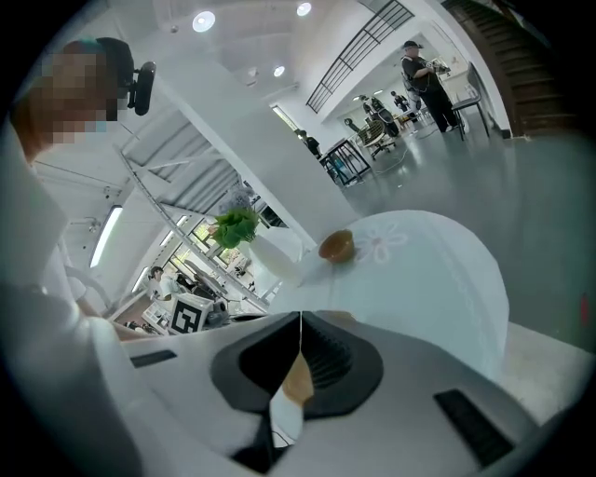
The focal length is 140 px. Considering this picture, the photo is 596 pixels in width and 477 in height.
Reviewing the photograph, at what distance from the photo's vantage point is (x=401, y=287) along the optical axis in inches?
8.67

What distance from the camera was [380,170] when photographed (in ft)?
7.04

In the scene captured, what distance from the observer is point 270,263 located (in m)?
0.42

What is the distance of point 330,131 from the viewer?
4.75 m

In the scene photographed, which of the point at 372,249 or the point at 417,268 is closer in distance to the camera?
the point at 417,268

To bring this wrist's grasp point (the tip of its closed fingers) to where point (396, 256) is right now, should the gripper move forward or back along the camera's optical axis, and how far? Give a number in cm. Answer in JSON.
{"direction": "forward", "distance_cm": 16.8}

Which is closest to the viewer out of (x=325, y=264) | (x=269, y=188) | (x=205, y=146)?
(x=325, y=264)

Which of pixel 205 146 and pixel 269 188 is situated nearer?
pixel 269 188

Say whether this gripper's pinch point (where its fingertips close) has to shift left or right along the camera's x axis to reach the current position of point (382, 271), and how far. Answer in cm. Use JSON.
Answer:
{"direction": "right", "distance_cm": 18.4}

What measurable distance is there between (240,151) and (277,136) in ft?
0.50

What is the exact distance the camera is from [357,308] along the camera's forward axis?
257 millimetres

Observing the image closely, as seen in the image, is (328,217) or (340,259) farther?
(328,217)

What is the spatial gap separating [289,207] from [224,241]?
27.3 cm

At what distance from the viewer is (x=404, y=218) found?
32.9 centimetres

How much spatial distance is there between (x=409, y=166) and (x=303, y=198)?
2.05 metres

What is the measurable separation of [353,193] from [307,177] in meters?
1.95

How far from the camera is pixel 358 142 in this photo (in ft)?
9.83

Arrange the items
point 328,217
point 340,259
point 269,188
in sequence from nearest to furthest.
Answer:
point 340,259
point 269,188
point 328,217

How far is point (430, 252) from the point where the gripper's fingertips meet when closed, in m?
0.29

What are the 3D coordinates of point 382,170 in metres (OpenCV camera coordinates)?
(1.403, -1.203, 2.075)

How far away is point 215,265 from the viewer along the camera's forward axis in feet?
2.19

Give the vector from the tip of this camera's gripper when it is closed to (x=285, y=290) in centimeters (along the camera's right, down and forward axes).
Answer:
(-4.7, 12.4, 38.3)

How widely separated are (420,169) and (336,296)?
6.685 ft

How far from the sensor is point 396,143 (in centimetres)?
256.2

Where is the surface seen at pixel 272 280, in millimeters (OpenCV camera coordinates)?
(-188, 268, 916)

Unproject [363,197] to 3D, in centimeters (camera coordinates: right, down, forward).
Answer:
(90.6, -61.7, 187.6)

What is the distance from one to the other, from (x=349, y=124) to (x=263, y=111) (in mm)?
3498
